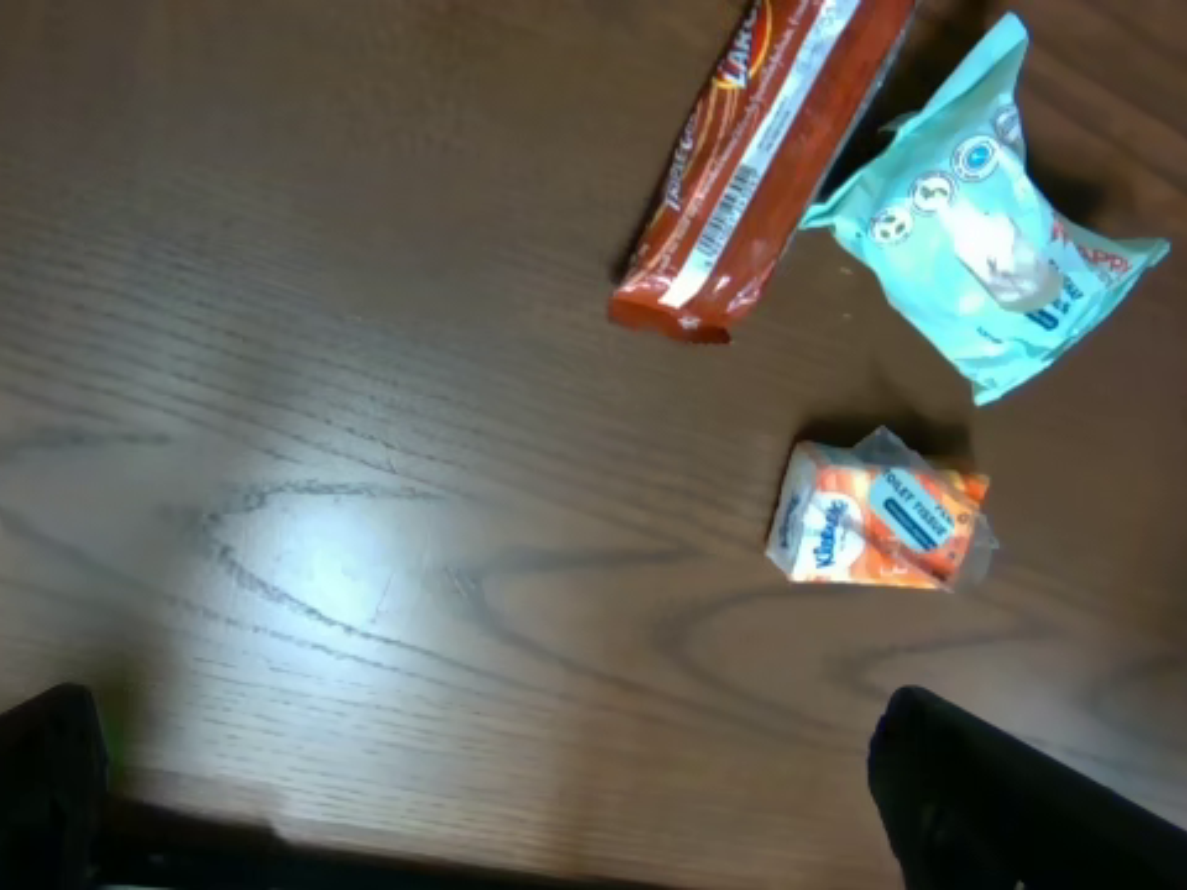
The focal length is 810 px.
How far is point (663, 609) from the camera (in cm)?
35.7
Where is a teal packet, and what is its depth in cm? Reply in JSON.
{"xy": [1005, 280], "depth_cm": 26.8}
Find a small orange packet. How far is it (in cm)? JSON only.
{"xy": [879, 522], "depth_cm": 31.4}
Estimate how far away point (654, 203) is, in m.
0.286
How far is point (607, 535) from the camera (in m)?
0.338
